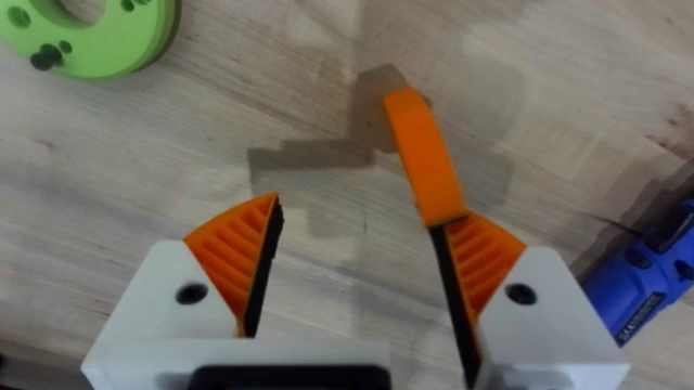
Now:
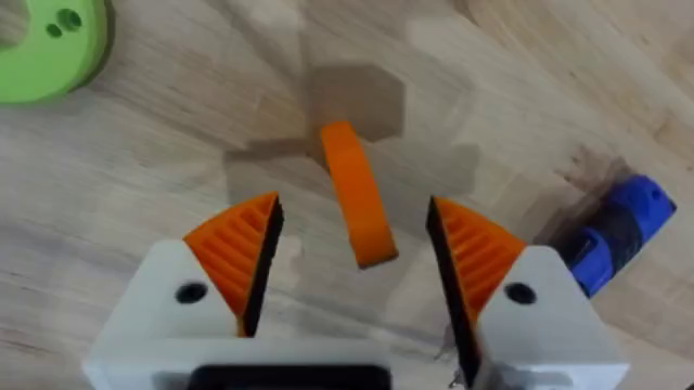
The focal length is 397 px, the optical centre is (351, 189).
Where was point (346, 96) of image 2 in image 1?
[407, 60]
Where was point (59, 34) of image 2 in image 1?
[131, 7]
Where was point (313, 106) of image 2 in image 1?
[374, 72]
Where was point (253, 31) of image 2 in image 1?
out of view
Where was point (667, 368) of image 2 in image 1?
out of view
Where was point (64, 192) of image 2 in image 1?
[140, 167]
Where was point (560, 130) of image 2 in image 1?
[653, 87]
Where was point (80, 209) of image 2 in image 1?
[154, 184]
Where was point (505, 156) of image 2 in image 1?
[587, 120]
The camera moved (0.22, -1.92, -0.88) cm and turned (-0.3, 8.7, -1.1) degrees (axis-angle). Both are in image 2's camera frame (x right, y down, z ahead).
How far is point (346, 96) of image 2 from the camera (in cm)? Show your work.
Match in image 1: (407, 60)
Lens distortion: small
With the camera's turn undone = (407, 60) rotated by (0.3, -8.7, 1.1) degrees = (349, 60)
Parallax in y = 60 − 96 = -36 px
Pixels from centre = 60 − 189 = -129 px
Depth = (focal length × move down − pixels from centre × move ahead) / parallax = (397 × (-1.92) − (-129) × (-0.88)) / (-36) = (-762.24 − 113.52) / (-36) = -875.76 / (-36) = 24.3 cm
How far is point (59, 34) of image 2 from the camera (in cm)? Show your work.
Match in image 1: (131, 7)
Lens distortion: small
With the camera's turn undone = (131, 7) rotated by (0.3, -8.7, 1.1) degrees = (48, -20)
Parallax in y = -20 − 34 = -54 px
Pixels from centre = -20 − 189 = -209 px
Depth = (focal length × move down − pixels from centre × move ahead) / parallax = (397 × (-1.92) − (-209) × (-0.88)) / (-54) = (-762.24 − 183.92) / (-54) = -946.16 / (-54) = 17.5 cm
